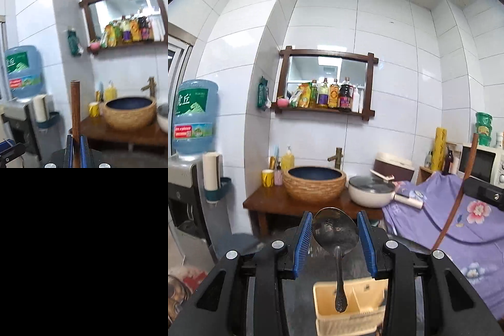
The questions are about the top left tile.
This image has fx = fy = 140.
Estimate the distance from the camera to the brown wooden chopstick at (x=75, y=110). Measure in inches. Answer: 4.5
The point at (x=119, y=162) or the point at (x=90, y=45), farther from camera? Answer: point at (x=90, y=45)
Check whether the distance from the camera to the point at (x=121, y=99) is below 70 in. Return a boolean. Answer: True
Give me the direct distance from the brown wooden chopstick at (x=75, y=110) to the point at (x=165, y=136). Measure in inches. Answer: 30.9
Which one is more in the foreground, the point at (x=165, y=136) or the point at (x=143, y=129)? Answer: point at (x=165, y=136)
